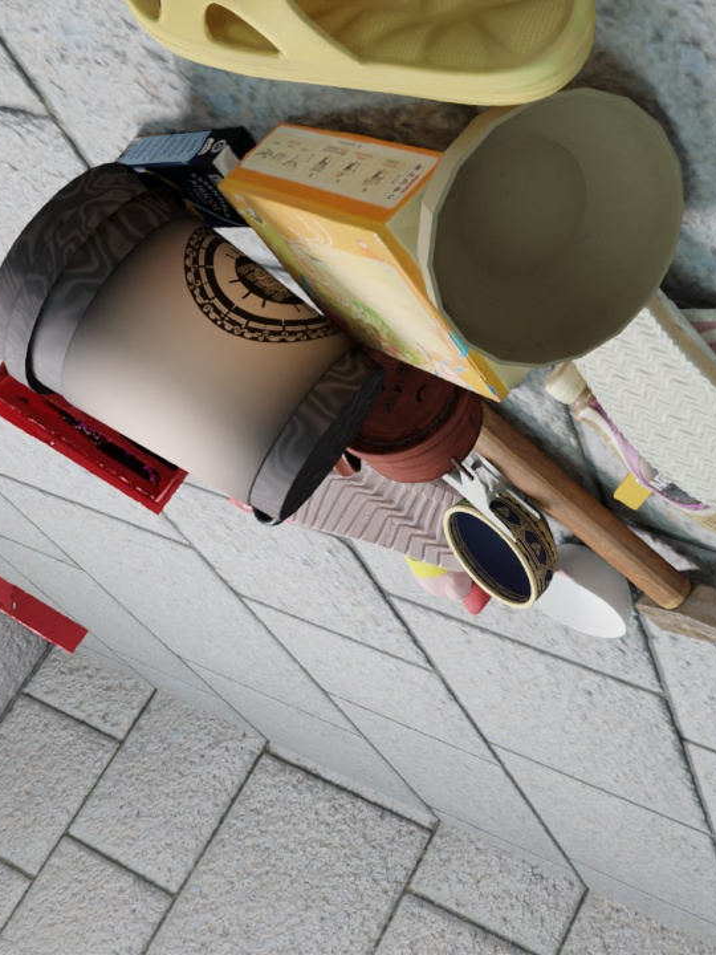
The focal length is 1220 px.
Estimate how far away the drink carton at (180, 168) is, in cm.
87.8
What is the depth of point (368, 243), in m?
0.725
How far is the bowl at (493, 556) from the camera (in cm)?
109.0
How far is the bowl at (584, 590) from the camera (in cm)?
116.0
